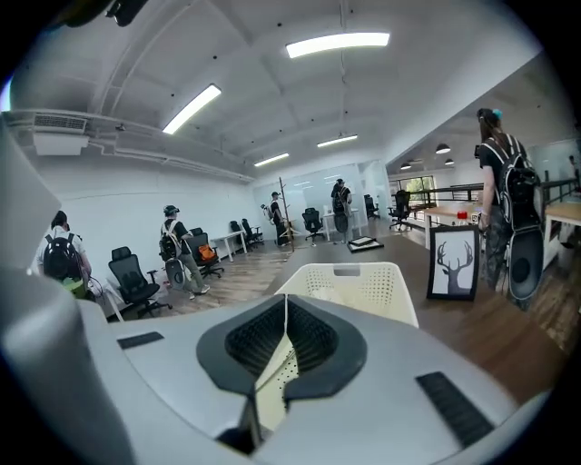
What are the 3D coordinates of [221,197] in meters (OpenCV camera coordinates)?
(-2.254, -1.047, 4.298)

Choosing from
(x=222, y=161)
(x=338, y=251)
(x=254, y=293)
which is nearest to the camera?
(x=338, y=251)

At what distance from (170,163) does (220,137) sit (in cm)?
178.4

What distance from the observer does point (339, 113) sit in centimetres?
322.5

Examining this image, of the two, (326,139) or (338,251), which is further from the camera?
(326,139)

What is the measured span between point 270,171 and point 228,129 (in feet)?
7.488

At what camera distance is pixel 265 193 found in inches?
215.86

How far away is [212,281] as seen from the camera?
254.4 cm

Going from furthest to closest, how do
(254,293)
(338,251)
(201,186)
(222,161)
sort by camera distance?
(222,161), (201,186), (254,293), (338,251)

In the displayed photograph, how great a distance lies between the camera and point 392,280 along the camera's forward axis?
0.269 metres

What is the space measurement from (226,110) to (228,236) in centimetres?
335.2

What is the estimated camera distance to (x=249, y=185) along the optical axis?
5.733 metres

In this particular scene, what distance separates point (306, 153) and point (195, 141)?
3.601m

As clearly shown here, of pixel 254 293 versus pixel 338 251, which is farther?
pixel 254 293

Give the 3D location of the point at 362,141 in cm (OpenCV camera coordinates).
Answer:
(256.6, -301.2, 392.4)

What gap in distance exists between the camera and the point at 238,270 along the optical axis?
2992mm

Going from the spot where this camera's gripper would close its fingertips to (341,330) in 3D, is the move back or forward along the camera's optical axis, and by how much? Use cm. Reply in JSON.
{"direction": "back", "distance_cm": 4.9}

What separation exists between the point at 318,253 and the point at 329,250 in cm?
8.9

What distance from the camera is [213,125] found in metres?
2.947

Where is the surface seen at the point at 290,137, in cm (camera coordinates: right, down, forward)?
(9.9, -317.8, 428.4)

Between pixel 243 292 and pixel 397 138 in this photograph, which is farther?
pixel 397 138

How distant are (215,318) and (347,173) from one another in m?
5.148

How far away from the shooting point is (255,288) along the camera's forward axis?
2080mm

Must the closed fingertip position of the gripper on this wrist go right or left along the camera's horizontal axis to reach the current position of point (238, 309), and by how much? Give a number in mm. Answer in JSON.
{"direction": "left", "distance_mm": 25}

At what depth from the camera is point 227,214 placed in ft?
14.598

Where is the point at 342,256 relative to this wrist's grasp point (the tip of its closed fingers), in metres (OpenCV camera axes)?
(0.317, 0.106, 0.635)

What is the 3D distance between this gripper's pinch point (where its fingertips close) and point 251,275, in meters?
2.736
